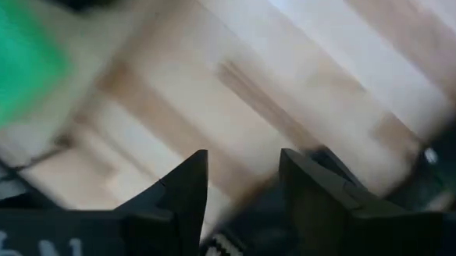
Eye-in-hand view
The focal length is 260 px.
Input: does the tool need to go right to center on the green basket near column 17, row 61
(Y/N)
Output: N.
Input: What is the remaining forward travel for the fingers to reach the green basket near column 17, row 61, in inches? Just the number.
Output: 5.8
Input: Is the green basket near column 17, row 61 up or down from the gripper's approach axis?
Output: up
